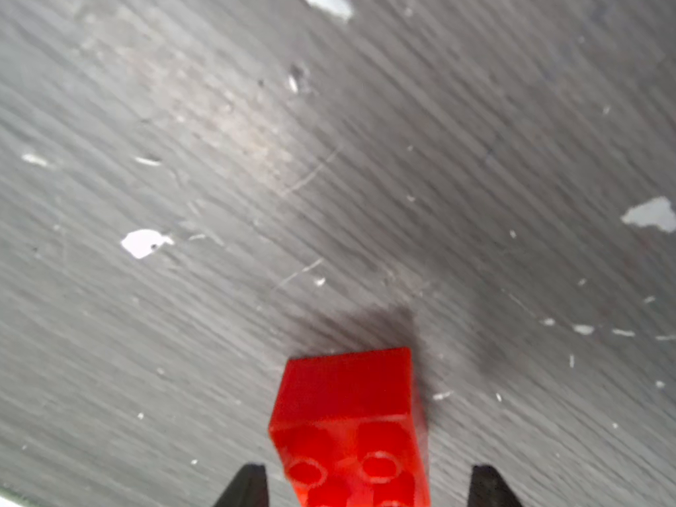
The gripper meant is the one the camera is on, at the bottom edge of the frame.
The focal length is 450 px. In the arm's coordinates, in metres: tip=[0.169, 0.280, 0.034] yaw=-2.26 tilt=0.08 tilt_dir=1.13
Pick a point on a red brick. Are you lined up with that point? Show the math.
Red brick: at (351, 410)
Going straight down, the gripper lands at: (387, 479)
Offset right in the picture ≈ -0.008 m
Offset up in the picture ≈ 0.013 m
Picture right, in the arm's axes = (cos(yaw), sin(yaw)) = (cos(-2.26), sin(-2.26)) = (-0.636, -0.772)
Picture up, in the arm's axes = (-sin(yaw), cos(yaw)) = (0.772, -0.636)
Move = offset right * picture right + offset up * picture up = -0.008 * (-0.636, -0.772) + 0.013 * (0.772, -0.636) = (0.015, -0.002) m
Goal = tip + move = (0.169, 0.280) + (0.015, -0.002) = (0.184, 0.278) m
Length of the move = sqrt(0.015^2 + (-0.002)^2) = 0.015 m
Lined up (within 0.02 m)? 0.015 < 0.02, so yes
